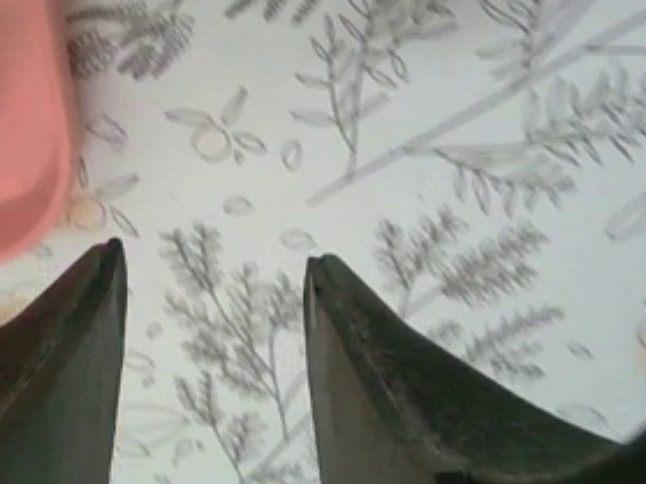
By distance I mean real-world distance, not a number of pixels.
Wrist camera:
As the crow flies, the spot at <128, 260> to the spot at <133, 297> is 10 millimeters.
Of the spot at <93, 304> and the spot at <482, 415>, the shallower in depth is the spot at <482, 415>.
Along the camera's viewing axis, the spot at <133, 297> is 219 millimeters out.
